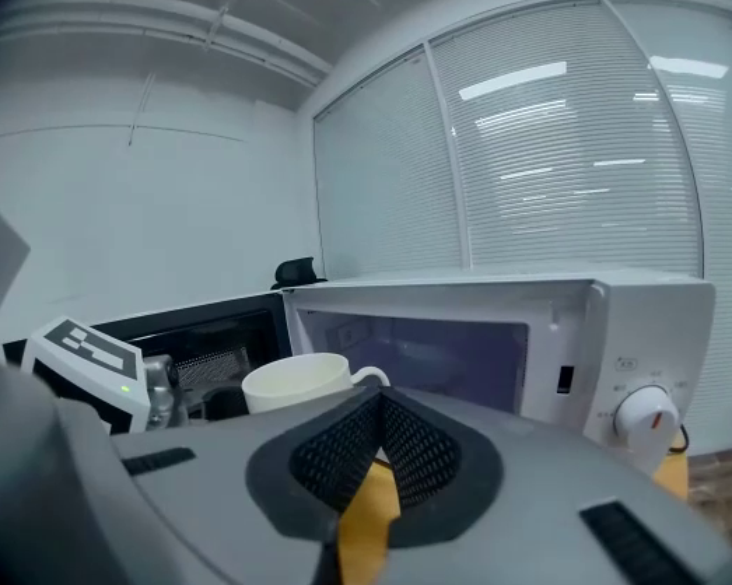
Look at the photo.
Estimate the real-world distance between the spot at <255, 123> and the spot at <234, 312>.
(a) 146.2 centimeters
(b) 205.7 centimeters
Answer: b
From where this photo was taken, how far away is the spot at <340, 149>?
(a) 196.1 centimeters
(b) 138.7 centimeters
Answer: b
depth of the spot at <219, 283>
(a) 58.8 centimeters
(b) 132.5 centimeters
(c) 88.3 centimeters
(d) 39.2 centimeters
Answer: b
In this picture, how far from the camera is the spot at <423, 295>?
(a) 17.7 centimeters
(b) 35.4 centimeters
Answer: a
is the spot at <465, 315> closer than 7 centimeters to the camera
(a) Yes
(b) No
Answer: b
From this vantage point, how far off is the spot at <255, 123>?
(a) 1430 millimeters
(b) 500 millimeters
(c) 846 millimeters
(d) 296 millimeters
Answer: a
